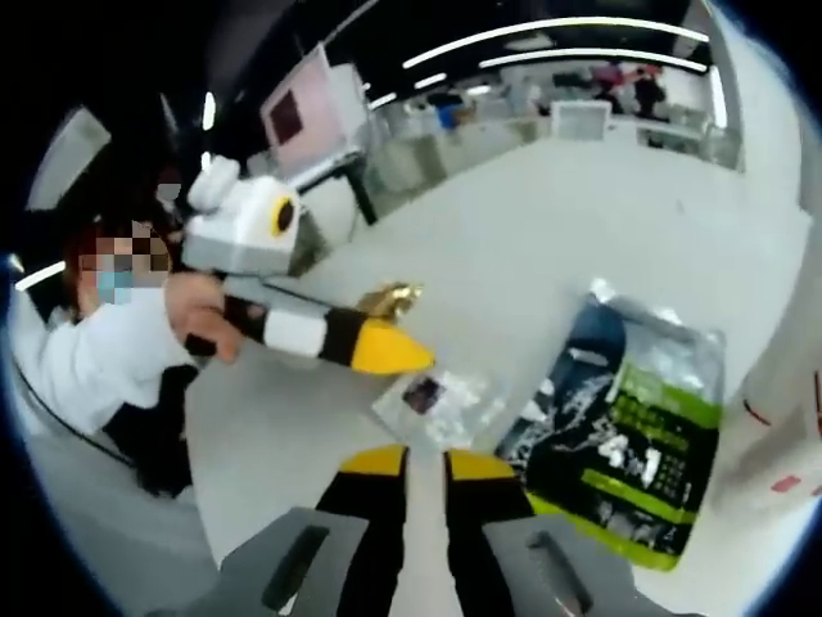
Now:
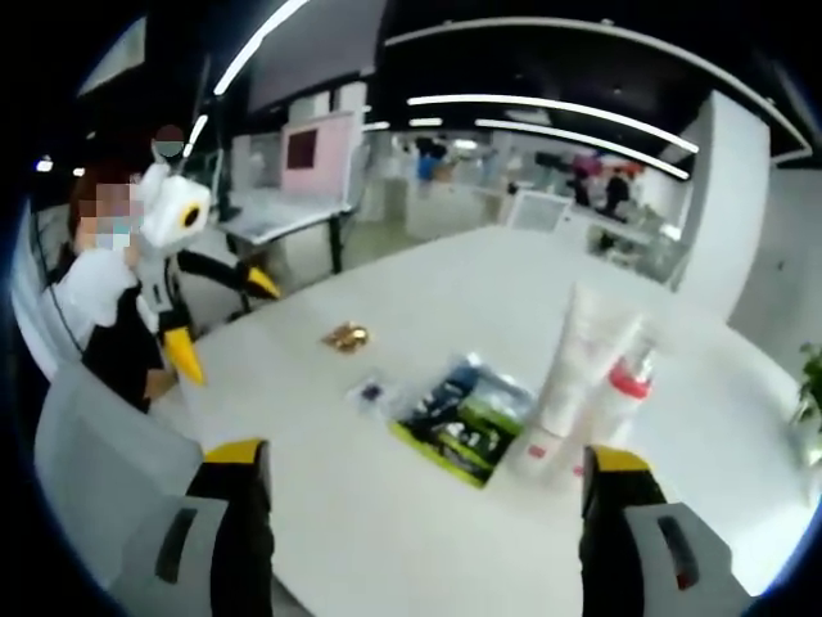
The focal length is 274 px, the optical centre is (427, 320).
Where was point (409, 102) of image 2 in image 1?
[405, 65]
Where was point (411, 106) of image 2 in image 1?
[409, 68]
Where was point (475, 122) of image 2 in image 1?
[479, 65]
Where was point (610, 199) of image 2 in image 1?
[643, 104]
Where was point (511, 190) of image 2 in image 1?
[543, 112]
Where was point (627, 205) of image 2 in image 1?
[662, 105]
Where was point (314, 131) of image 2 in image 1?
[289, 93]
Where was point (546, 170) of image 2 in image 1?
[568, 90]
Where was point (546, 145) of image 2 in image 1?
[559, 68]
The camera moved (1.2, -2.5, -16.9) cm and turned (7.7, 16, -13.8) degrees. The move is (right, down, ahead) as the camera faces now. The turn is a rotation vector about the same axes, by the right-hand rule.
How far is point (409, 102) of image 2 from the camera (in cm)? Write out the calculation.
Match in image 1: (405, 65)
Lens distortion: too large to triangulate
Depth by eye ≈ 325.1 cm
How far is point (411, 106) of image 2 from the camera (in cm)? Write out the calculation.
Match in image 1: (409, 68)
Lens distortion: too large to triangulate
Depth by eye ≈ 328.1 cm
